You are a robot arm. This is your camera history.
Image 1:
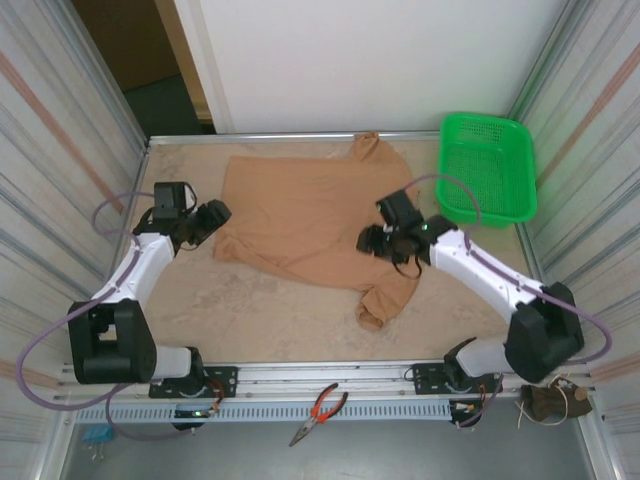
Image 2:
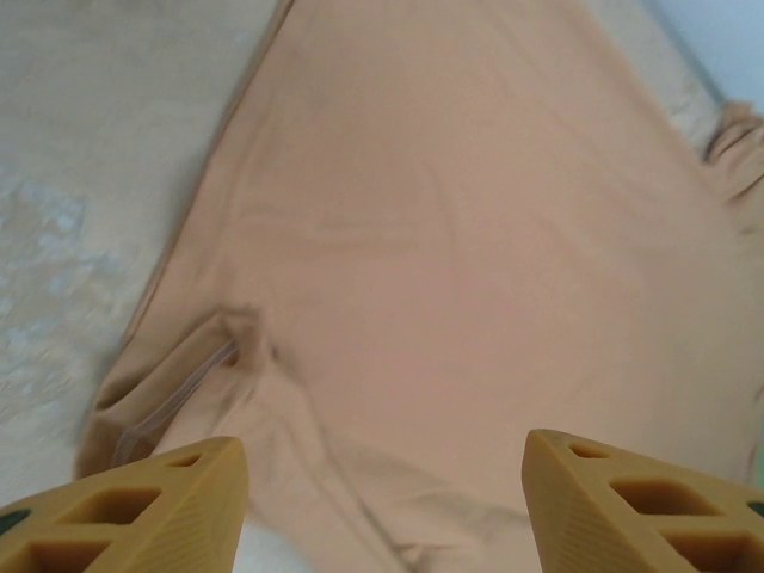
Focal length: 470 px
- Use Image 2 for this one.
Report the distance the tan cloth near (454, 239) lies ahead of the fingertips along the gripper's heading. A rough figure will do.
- 7 in
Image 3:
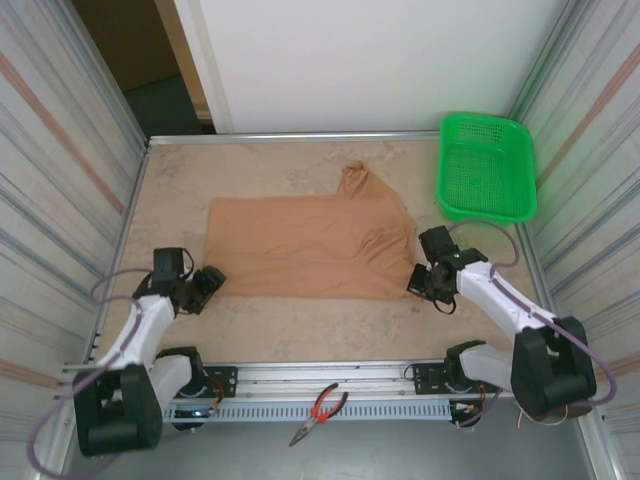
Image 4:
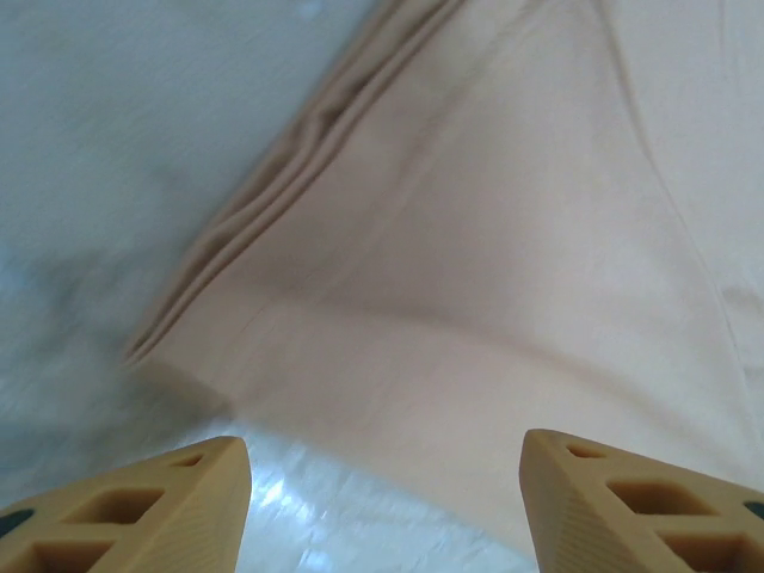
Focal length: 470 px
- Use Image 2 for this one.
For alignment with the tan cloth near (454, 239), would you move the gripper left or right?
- Right
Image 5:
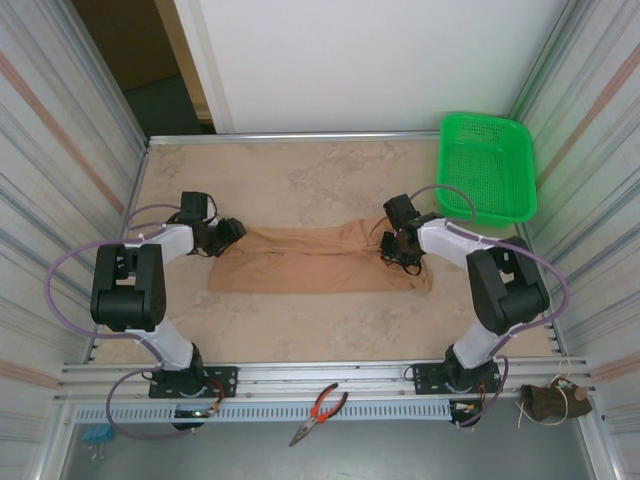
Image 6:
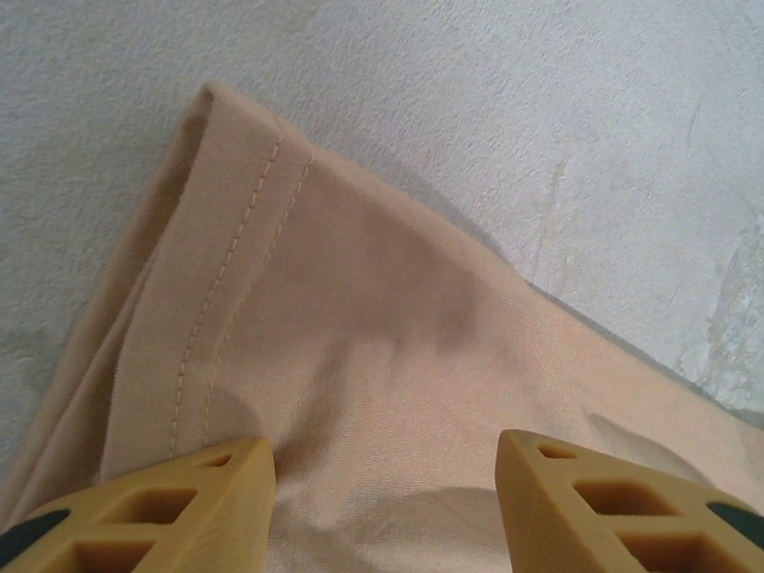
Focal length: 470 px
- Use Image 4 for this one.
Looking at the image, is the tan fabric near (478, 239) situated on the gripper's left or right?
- Right
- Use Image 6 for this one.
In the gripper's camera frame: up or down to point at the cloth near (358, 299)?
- Up
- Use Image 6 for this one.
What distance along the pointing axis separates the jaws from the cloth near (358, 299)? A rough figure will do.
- 1 in
